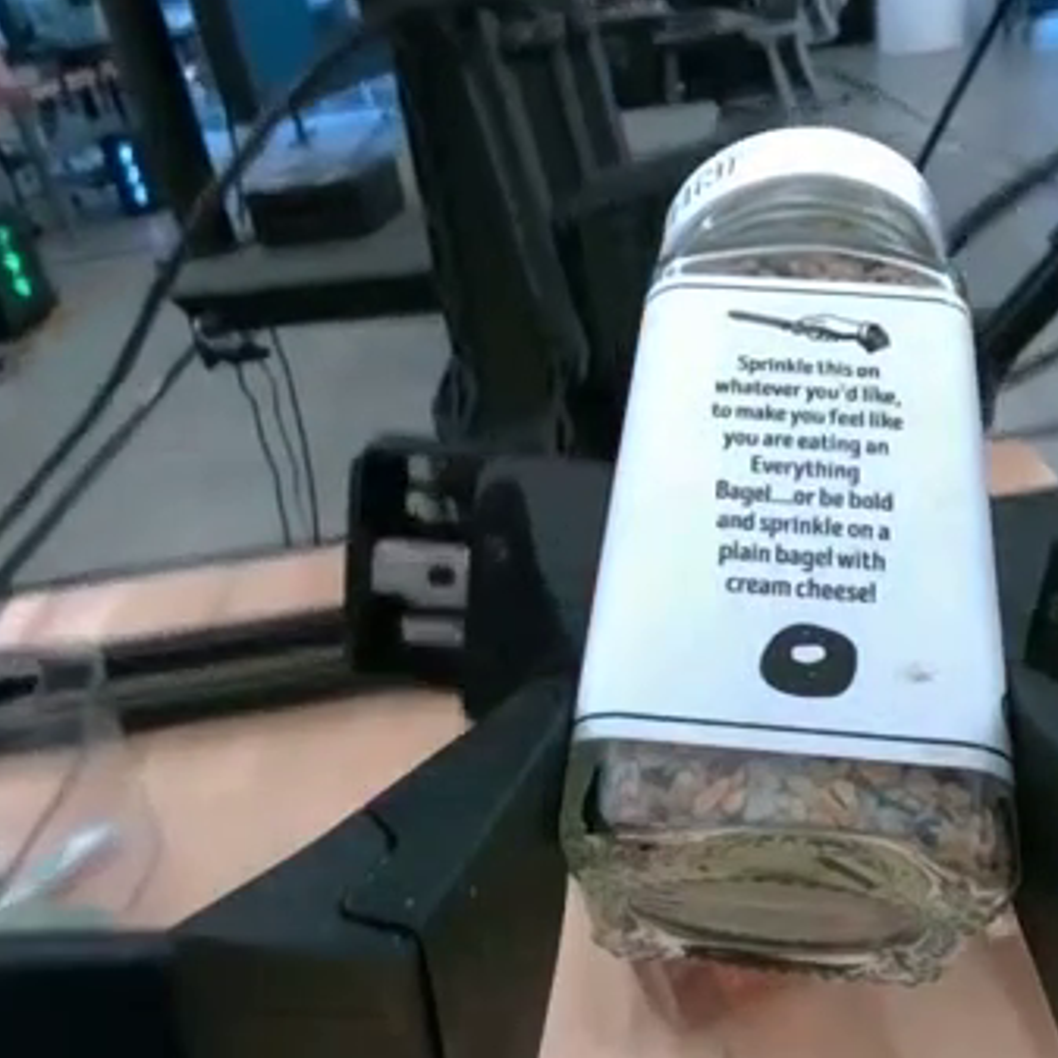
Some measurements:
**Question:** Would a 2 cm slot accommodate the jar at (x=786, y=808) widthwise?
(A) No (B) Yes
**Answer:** (A) No

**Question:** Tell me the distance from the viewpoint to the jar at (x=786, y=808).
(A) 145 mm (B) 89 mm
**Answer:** (B) 89 mm

